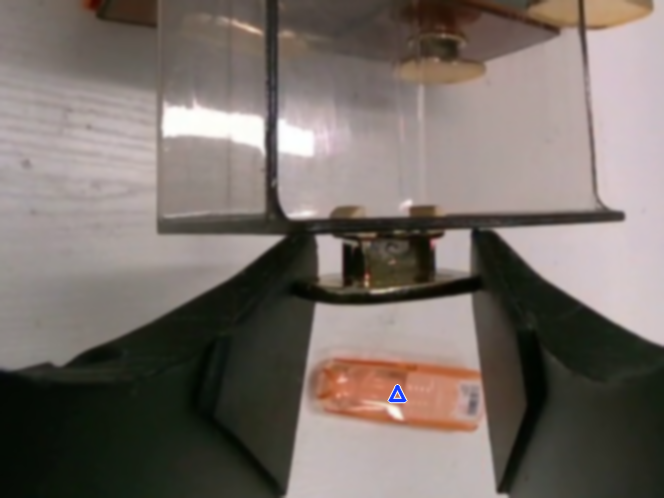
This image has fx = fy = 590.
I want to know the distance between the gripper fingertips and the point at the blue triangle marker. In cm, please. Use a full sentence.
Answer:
Measured at the fingertips, my distance to the point at the blue triangle marker is 11.5 centimetres.
